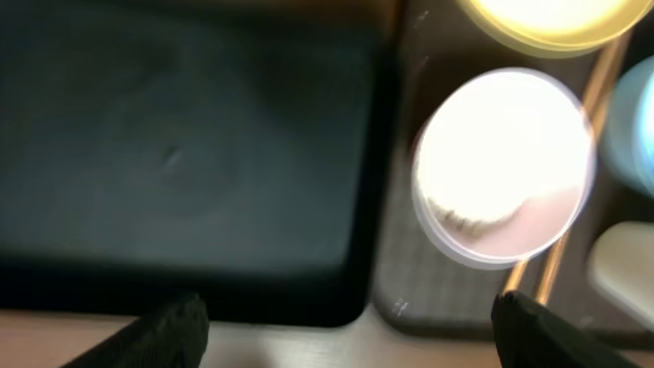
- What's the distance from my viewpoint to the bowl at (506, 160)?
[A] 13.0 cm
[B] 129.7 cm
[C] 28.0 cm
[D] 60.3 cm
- [C]
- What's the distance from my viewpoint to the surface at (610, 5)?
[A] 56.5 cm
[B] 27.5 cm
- [B]
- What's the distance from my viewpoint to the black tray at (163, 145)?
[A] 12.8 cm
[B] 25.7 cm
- [B]
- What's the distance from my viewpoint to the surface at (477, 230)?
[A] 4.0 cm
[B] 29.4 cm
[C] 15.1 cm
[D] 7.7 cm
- [B]
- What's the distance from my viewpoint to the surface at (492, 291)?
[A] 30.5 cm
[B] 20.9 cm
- [A]
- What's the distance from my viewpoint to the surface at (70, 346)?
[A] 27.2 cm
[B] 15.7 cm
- [A]
